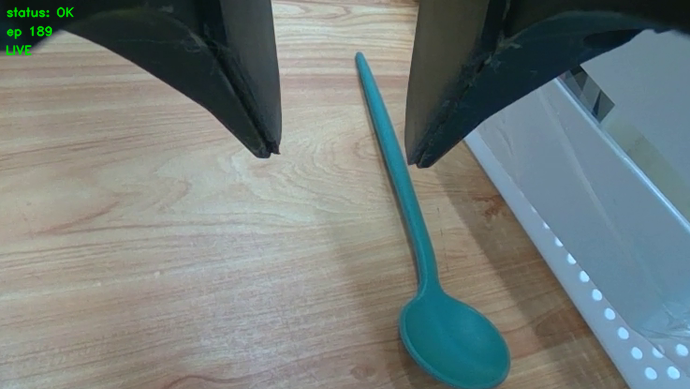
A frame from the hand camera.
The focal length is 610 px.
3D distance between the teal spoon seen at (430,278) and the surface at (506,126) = 2.6 in
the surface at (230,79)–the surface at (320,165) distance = 6.6 in
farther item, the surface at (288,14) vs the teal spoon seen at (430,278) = the surface at (288,14)
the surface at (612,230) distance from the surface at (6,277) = 7.7 in
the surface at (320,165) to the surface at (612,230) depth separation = 2.5 in
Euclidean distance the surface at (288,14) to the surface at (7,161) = 6.2 in
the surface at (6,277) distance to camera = 7.4 in
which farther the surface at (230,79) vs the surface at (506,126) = the surface at (506,126)
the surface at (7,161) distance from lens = 8.3 in
